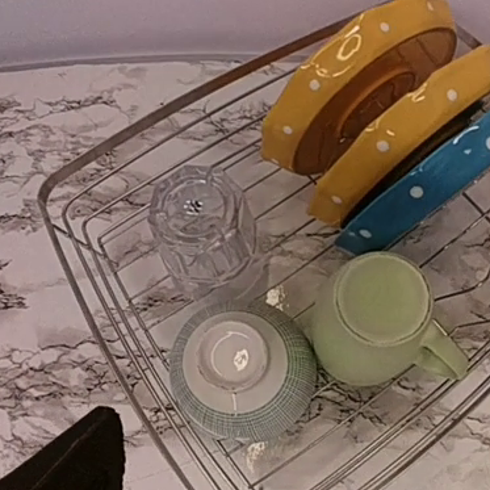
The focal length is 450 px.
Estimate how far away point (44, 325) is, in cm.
36.0
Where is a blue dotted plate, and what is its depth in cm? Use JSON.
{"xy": [465, 156], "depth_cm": 23.2}
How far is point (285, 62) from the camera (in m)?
0.52
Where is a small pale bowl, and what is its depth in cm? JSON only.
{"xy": [243, 368], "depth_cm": 27.4}
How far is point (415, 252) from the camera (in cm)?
40.5
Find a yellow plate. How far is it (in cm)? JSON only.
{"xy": [482, 71], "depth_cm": 25.4}
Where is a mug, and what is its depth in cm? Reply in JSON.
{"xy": [375, 327], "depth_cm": 24.3}
